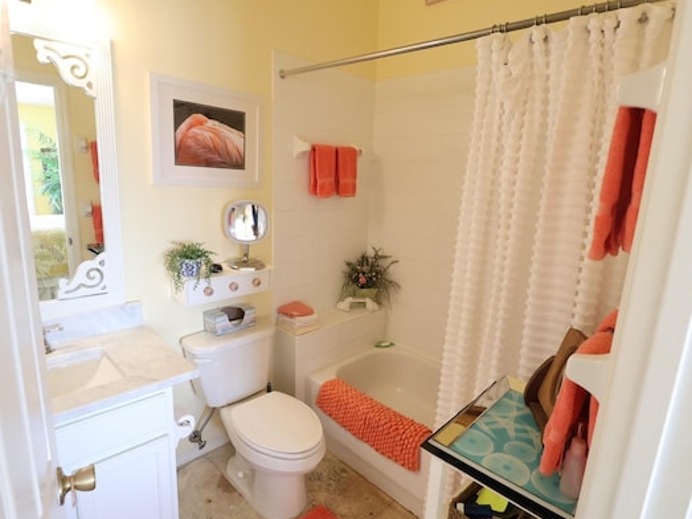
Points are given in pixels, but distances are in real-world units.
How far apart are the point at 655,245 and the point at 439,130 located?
2.08 m

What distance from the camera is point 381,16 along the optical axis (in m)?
2.54

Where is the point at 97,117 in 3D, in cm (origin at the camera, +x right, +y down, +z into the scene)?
(-98, -56, 152)

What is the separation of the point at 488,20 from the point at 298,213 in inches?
56.9

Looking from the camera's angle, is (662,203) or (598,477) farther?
(598,477)

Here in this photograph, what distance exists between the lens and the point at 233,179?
1960 millimetres

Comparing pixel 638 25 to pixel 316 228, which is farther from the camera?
pixel 316 228

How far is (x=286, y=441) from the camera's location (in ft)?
5.42

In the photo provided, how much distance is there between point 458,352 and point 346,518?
943 millimetres

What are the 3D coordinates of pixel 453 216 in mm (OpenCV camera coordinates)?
(638, -256, 2377)

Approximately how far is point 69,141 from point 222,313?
0.97 metres

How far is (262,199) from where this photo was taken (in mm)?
2110

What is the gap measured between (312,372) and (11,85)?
1935 mm

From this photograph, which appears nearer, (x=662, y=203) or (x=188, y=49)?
(x=662, y=203)

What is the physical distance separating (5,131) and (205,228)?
4.39 feet

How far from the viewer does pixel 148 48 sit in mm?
1615

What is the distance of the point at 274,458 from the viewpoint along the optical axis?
5.27 ft

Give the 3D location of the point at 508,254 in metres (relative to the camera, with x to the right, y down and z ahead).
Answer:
(0.61, -0.02, 1.51)

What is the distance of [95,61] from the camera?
1486 mm

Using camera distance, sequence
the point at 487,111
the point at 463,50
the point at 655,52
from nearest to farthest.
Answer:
1. the point at 655,52
2. the point at 487,111
3. the point at 463,50

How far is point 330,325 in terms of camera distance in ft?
7.78

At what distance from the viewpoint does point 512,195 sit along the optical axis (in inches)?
58.9

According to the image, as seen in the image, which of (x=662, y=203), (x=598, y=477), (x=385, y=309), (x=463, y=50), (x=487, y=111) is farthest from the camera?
(x=385, y=309)
